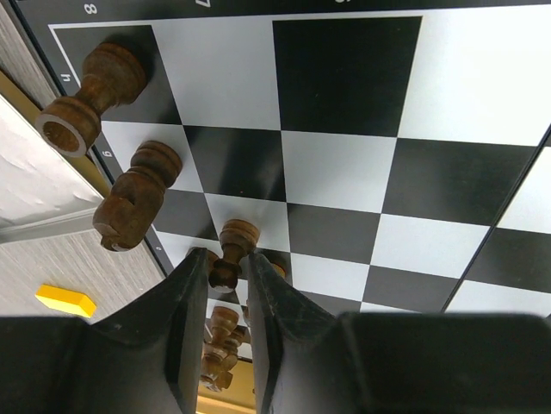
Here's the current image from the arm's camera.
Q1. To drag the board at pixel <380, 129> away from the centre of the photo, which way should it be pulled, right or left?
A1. right

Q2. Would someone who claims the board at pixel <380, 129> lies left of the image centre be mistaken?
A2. yes

